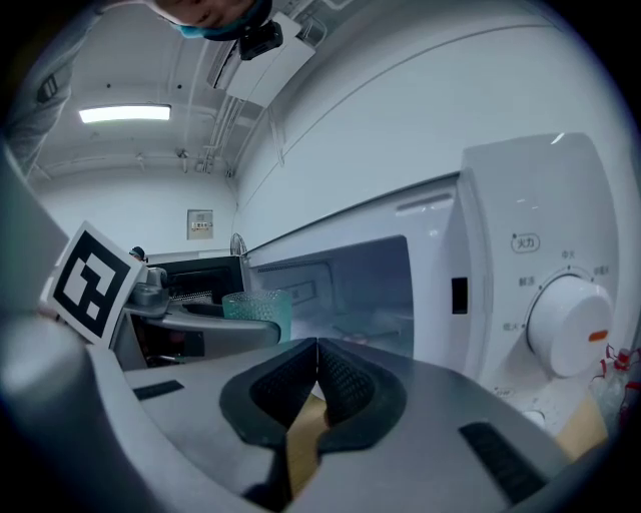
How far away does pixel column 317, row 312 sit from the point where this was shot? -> 16.5 in.
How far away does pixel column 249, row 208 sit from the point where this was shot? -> 78.1 in.
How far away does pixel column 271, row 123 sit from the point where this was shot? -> 51.6 in.
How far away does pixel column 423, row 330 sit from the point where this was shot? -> 3.4 in.
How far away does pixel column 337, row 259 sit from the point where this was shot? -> 17.6 in.
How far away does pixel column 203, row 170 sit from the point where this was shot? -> 81.8 in.
